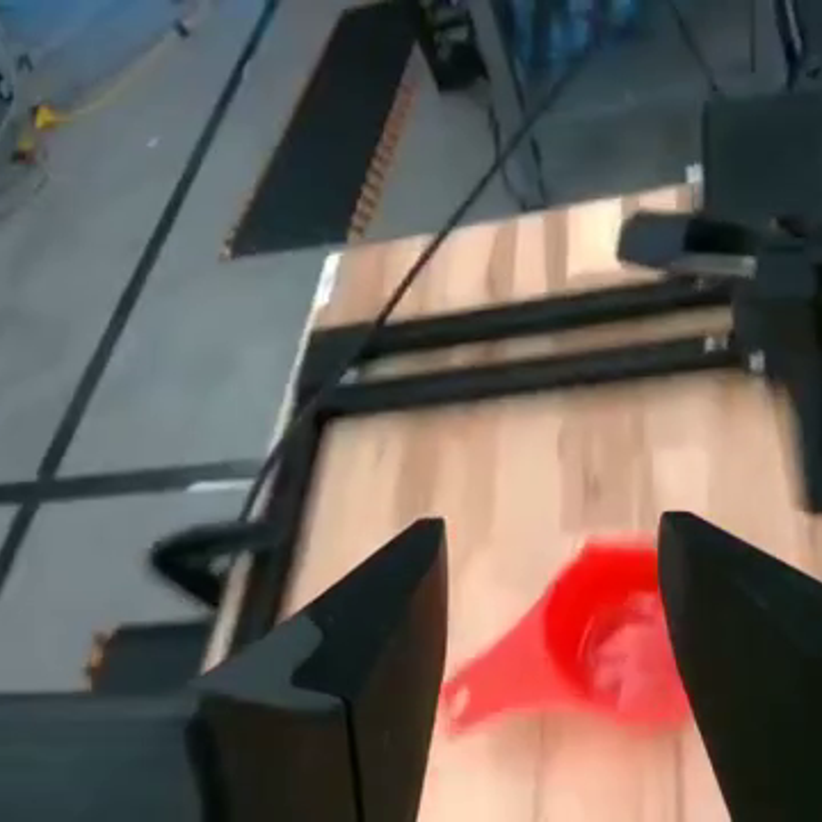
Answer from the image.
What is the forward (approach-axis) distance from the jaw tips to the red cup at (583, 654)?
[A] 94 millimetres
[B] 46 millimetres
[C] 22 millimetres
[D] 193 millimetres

D

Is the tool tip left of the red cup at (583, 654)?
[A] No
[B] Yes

B

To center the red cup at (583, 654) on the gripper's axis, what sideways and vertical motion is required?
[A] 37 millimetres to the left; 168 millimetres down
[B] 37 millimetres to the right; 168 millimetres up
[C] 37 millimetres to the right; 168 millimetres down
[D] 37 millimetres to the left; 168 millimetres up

C

